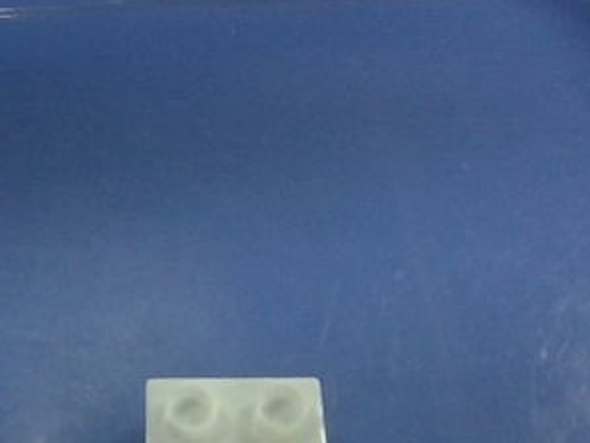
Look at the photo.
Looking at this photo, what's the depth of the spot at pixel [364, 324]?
0.204m, roughly.
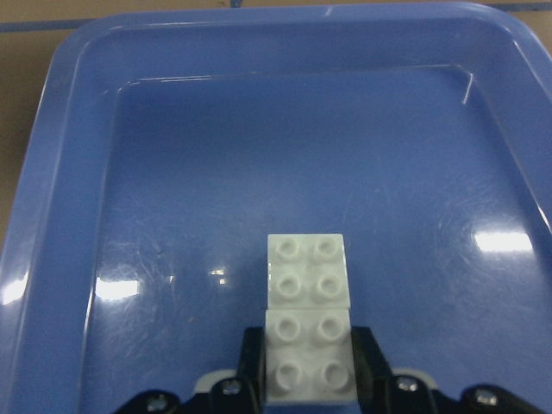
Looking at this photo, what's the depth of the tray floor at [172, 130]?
0.226m, roughly.
